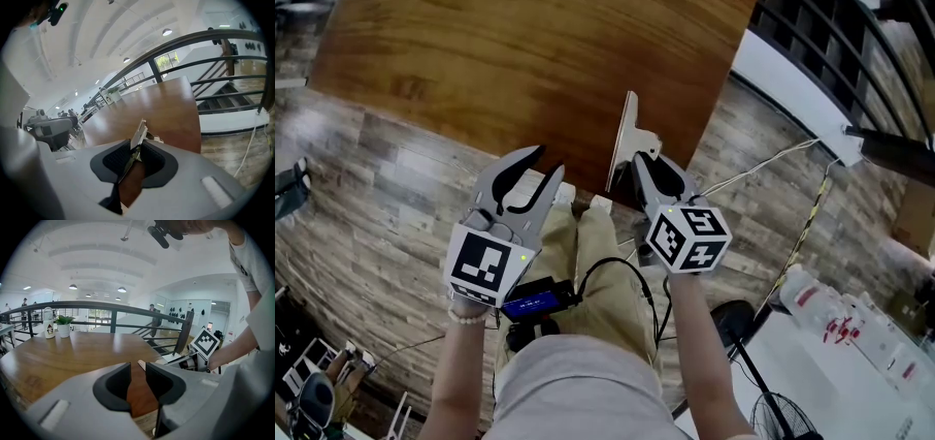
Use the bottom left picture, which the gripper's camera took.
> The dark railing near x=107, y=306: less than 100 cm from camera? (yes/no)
Yes.
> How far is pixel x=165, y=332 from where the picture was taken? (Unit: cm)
Looks like 366 cm.
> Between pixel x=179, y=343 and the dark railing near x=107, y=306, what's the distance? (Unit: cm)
160 cm
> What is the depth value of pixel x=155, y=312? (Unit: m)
It's about 0.88 m away.
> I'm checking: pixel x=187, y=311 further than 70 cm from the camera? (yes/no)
Yes.
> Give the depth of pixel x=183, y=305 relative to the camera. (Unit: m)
Close to 3.07 m.
